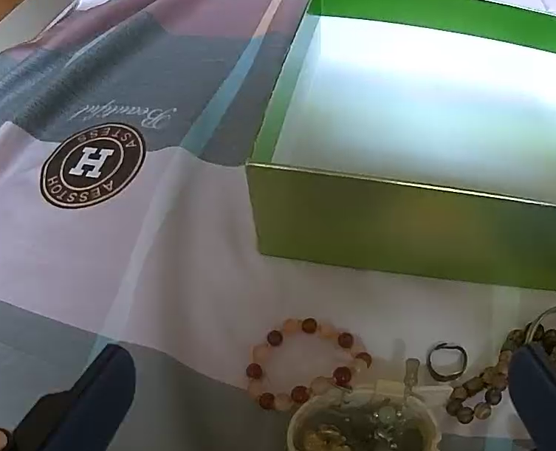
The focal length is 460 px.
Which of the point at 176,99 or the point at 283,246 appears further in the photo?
the point at 176,99

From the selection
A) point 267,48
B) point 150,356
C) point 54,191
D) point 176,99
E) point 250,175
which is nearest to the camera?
point 250,175

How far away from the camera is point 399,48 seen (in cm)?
33.5

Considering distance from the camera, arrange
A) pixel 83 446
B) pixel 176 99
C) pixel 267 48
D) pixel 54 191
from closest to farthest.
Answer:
pixel 83 446 → pixel 54 191 → pixel 176 99 → pixel 267 48

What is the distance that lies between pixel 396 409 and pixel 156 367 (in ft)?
0.382

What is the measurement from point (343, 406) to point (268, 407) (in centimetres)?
3.7

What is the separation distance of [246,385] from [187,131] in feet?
0.606

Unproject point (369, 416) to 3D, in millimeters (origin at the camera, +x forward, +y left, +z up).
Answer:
(181, -38, -83)

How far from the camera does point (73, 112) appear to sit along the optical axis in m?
0.339

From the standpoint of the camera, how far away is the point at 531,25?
286 millimetres

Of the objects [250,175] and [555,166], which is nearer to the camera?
[250,175]

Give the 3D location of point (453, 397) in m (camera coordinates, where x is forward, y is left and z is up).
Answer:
(0.193, -0.082, -0.082)

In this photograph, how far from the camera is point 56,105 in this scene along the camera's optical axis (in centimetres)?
32.8

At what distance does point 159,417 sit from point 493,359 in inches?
6.56

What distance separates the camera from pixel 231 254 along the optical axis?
0.252 meters

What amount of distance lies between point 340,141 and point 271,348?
0.488ft

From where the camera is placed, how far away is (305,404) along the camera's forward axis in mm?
181

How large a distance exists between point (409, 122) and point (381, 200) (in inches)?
5.54

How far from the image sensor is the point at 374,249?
0.223 meters

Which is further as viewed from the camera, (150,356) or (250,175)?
(150,356)

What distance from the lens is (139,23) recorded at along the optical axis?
0.374 metres

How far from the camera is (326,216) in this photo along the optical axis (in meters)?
0.210

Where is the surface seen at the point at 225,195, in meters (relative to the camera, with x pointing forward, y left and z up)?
(0.277, 0.032, 0.018)
